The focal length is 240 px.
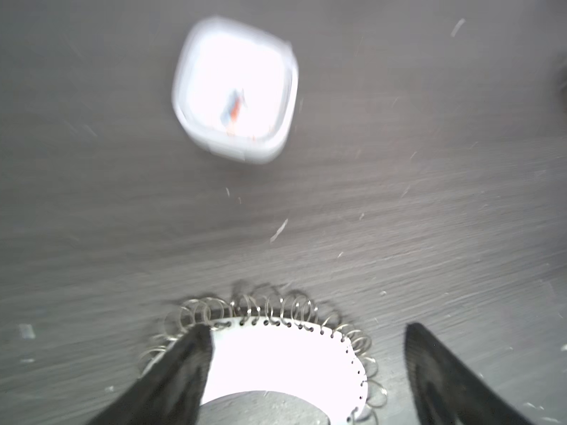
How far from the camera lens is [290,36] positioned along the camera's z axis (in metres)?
0.254

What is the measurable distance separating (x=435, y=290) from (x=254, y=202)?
19.5cm

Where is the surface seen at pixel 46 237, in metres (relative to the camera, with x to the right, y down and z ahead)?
(-0.174, 0.017, 0.195)

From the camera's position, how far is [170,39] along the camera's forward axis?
9.20 inches

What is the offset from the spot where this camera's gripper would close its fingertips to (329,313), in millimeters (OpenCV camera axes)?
(34, 36, 115)

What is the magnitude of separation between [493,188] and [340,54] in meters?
0.232

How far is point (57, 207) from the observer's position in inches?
7.83

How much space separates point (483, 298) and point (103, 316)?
342 millimetres

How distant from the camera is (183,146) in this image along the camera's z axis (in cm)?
21.9

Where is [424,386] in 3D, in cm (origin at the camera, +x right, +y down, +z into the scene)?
(4.8, 5.6, 7.9)

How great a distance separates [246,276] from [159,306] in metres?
0.068

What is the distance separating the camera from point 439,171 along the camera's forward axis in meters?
0.250

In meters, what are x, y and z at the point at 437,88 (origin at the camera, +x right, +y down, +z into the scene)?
(0.189, -0.143, 0.270)

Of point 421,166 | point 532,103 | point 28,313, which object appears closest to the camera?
point 28,313

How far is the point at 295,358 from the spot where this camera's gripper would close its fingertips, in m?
0.123

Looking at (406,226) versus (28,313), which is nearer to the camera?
(28,313)

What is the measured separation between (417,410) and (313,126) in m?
0.217

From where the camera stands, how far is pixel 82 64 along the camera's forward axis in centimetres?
21.9

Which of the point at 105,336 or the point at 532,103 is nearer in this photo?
the point at 105,336

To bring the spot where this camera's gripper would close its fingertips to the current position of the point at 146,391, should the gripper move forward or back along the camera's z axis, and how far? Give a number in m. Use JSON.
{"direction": "back", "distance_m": 0.029}

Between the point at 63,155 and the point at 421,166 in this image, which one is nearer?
the point at 63,155

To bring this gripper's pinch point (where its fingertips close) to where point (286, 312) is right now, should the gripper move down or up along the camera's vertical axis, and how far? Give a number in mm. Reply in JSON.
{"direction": "down", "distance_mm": 32}

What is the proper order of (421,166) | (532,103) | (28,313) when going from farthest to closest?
(532,103) > (421,166) > (28,313)

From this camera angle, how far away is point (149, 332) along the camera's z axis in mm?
192

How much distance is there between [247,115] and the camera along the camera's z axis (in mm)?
196

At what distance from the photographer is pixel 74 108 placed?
213 millimetres

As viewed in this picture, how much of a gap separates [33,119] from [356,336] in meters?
0.315
